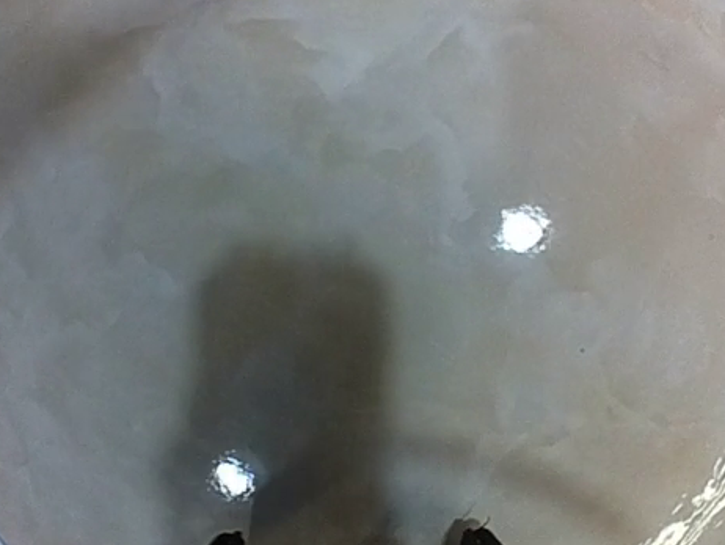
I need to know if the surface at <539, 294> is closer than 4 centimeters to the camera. no
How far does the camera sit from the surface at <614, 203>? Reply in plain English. Measured from the camera, the surface at <614, 203> is 9.5 centimeters away.
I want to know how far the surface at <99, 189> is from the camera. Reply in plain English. The camera is separated from the surface at <99, 189> by 10.5 centimeters.
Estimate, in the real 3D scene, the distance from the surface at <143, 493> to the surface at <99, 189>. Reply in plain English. As the crow flies, the surface at <143, 493> to the surface at <99, 189> is 6.6 centimeters.
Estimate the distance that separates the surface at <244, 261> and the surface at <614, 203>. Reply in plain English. The surface at <614, 203> lies at a distance from the surface at <244, 261> of about 7.3 centimeters.
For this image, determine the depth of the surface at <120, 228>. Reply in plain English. From the viewpoint of this photo, the surface at <120, 228> is 10.4 centimeters away.
